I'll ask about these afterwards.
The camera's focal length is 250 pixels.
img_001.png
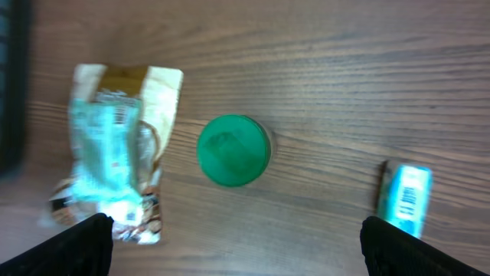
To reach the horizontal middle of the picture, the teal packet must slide left.
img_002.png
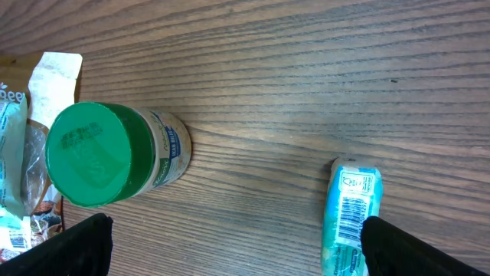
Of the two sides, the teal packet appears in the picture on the right.
